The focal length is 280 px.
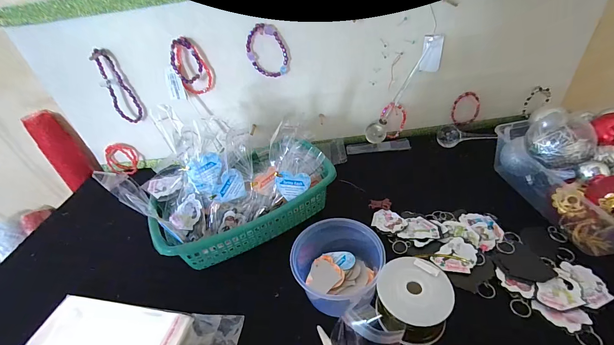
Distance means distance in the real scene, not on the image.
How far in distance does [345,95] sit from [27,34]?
1.695 feet

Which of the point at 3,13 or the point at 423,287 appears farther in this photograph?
the point at 3,13

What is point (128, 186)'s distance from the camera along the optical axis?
311 millimetres

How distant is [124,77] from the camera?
0.49 m

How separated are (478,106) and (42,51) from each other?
751 millimetres

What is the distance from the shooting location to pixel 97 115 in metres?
0.52

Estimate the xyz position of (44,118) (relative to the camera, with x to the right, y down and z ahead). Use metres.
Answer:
(-0.505, -0.104, 0.547)

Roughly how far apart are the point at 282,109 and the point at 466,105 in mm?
342

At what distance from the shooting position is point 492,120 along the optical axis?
0.54 meters

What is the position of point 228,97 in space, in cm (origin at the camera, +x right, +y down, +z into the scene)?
(-14.4, -13.8, 52.2)

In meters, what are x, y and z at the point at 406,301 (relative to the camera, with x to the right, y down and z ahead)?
(0.091, 0.118, 0.259)

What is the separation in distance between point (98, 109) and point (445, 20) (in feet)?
1.99

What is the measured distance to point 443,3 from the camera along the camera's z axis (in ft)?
1.44

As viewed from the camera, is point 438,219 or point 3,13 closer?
point 438,219

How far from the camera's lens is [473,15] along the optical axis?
1.528 feet

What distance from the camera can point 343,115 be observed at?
541 mm

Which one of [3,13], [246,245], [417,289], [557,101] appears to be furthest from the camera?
[557,101]

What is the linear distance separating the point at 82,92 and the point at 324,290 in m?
0.52

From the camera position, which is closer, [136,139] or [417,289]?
[417,289]

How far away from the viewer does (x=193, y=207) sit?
1.199ft

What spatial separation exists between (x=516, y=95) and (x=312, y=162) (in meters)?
0.42

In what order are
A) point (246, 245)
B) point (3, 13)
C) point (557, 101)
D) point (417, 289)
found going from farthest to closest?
point (557, 101)
point (3, 13)
point (246, 245)
point (417, 289)

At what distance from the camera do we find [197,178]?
363 mm
